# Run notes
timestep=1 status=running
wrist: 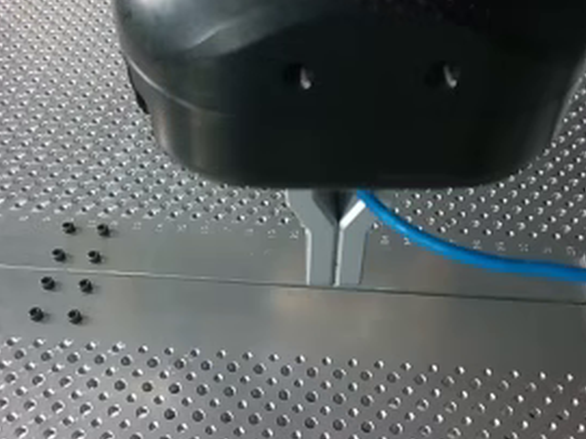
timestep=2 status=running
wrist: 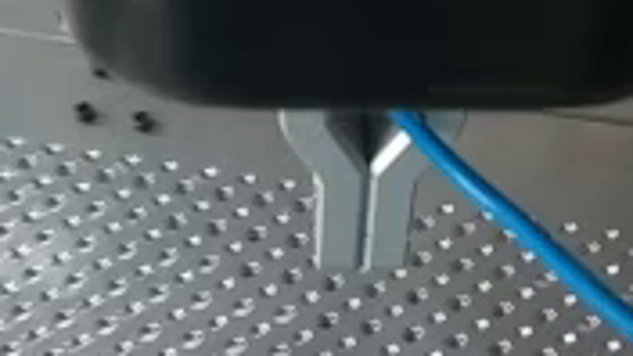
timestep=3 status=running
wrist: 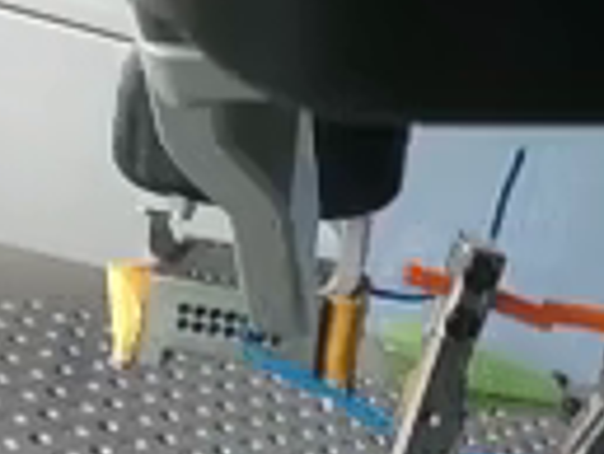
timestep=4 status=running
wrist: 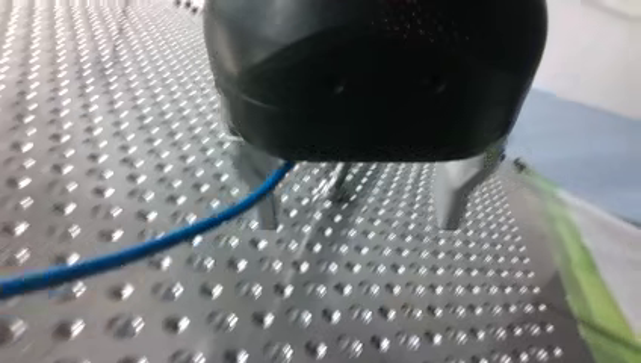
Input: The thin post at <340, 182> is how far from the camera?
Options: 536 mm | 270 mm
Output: 270 mm
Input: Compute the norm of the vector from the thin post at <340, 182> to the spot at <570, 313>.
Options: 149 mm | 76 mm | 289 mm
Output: 149 mm
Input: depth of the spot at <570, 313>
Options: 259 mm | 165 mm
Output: 259 mm
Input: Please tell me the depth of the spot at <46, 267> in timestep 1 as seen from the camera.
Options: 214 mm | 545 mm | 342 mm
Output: 545 mm
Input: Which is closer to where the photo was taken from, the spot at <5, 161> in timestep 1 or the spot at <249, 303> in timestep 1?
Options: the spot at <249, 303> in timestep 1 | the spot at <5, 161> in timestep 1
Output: the spot at <249, 303> in timestep 1
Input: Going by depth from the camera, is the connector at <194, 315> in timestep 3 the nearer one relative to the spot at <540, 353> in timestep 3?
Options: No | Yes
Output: Yes
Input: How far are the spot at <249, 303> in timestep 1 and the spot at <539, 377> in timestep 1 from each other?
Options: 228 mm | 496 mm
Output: 228 mm
